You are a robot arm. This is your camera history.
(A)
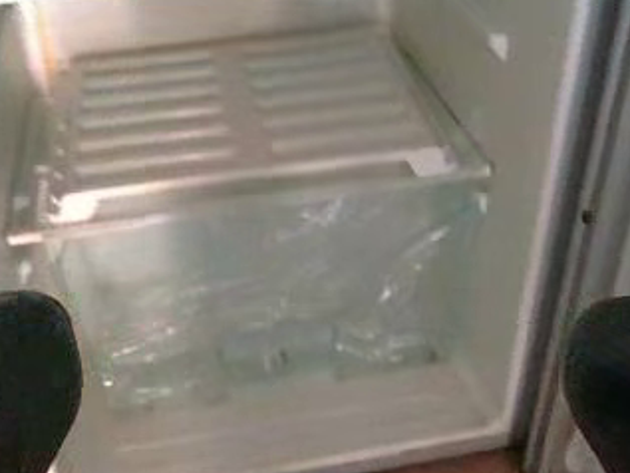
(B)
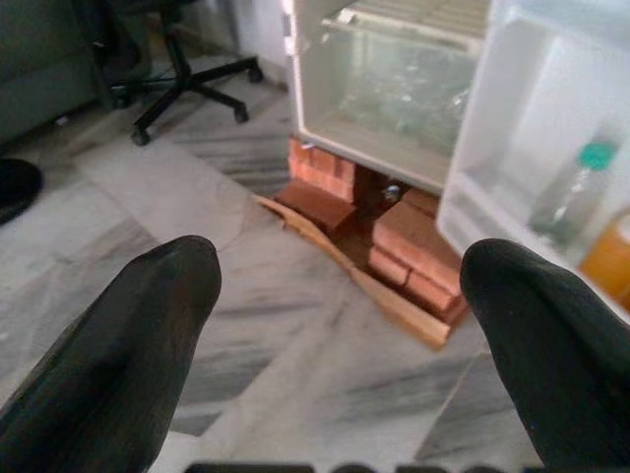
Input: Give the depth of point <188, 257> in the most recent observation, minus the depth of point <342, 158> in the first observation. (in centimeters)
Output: -52.3
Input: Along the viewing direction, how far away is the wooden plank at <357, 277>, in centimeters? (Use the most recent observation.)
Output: 88.9
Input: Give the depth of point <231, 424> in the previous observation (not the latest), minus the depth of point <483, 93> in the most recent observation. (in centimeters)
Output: 23.6
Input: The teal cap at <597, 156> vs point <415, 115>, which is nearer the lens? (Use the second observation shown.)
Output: teal cap at <597, 156>
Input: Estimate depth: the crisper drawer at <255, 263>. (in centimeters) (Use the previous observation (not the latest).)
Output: 66.4
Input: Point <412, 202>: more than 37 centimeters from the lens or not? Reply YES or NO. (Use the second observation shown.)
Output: YES.
